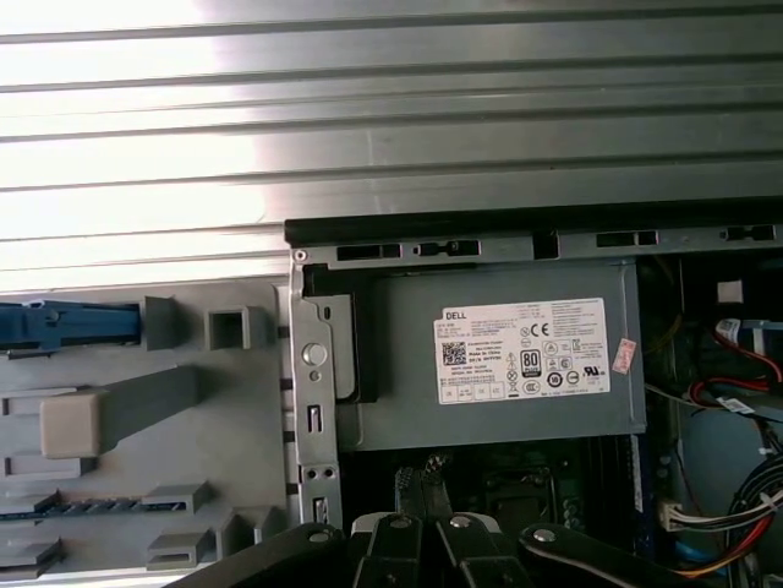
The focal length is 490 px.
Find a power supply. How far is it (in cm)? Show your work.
Location: (489, 369)
Edge pixels: (329, 359), (637, 340)
Size in pixels = sqrt((637 - 329)^2 + (359 - 340)^2) = 309 px
Physical size ≈ 13.7 cm
Depth = focal length * physical size / size in pixels = 490 * 13.7 / 309 = 21.7 cm
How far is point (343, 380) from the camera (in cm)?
20.1
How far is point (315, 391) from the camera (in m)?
0.199
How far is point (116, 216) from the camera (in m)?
0.368
